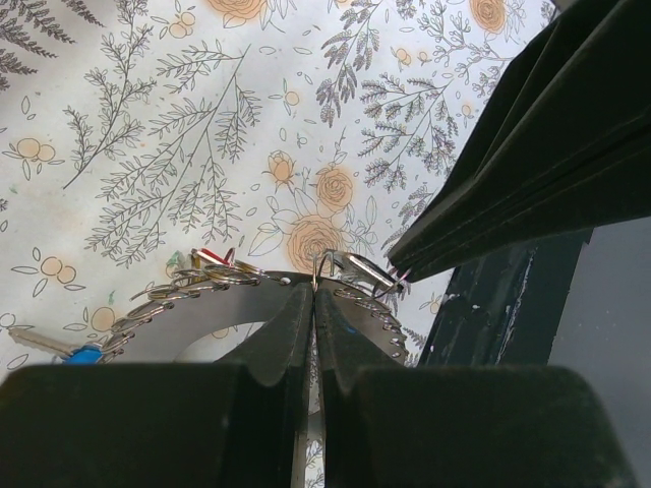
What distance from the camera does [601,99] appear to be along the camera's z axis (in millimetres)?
72

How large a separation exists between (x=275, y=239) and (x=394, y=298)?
0.310 feet

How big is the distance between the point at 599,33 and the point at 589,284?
36.9 cm

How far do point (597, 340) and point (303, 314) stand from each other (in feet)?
1.230

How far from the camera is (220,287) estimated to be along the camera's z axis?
14.6 cm

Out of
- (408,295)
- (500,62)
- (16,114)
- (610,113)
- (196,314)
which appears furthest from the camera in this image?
(500,62)

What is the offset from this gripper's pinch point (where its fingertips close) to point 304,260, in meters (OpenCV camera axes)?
(-0.007, -0.010, 0.106)

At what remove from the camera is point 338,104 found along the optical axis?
0.891 ft

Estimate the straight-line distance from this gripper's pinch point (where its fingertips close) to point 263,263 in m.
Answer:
0.100

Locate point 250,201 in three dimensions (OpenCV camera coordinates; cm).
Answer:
(-4.1, -2.8, 24.3)

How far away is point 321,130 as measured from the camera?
0.265 m

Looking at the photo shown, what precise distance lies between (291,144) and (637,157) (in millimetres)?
204

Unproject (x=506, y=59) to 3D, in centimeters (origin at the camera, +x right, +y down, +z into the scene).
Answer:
(16.2, -16.2, 34.0)

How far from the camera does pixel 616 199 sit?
80 millimetres

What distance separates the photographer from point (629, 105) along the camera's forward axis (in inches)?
2.76

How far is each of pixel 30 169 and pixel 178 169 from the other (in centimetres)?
7.2

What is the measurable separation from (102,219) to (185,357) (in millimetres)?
88

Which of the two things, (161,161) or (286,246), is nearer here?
(161,161)

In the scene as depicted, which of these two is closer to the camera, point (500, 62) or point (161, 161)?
point (161, 161)

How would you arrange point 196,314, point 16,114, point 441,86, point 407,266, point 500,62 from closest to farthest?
point 407,266 → point 196,314 → point 16,114 → point 441,86 → point 500,62

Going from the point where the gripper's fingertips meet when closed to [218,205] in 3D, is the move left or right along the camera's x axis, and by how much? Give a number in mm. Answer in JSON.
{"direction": "left", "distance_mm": 57}

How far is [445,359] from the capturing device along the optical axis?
0.297 m

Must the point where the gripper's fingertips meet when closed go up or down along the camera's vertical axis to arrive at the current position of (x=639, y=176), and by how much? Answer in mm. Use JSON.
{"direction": "up", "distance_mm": 32}

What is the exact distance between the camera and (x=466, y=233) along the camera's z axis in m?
0.105

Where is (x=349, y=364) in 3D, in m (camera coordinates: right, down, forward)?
(0.006, 0.023, 0.077)

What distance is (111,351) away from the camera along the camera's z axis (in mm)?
154

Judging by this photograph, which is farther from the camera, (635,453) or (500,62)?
(635,453)
